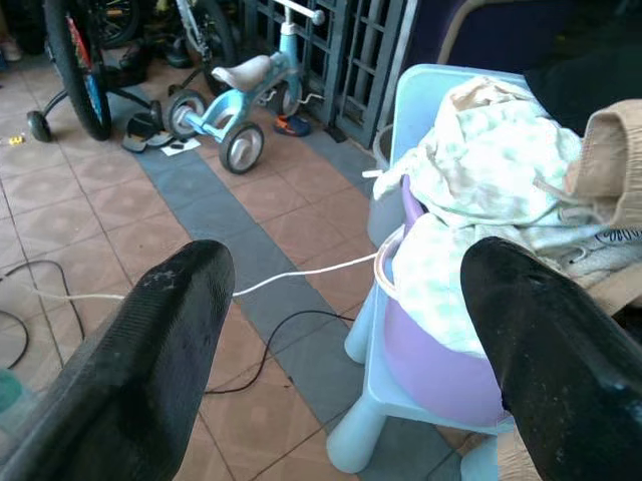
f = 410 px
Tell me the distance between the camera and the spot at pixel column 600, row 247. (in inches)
About 13.8 in.
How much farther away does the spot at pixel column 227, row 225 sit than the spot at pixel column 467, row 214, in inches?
About 32.5 in.
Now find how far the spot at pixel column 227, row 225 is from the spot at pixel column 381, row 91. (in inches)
About 27.6 in.
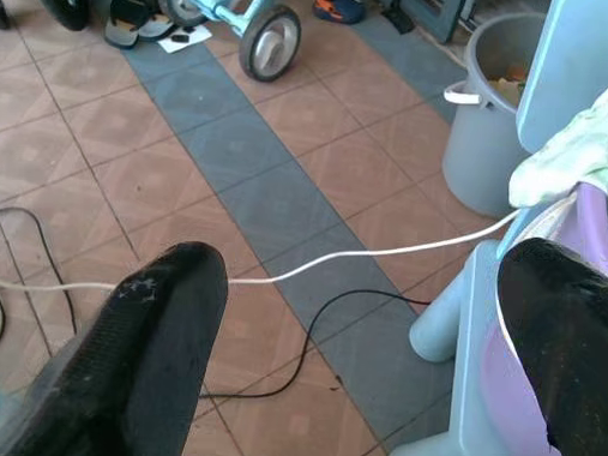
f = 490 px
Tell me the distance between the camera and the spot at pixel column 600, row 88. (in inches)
About 16.4 in.
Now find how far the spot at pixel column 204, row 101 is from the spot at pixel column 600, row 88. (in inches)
About 35.9 in.
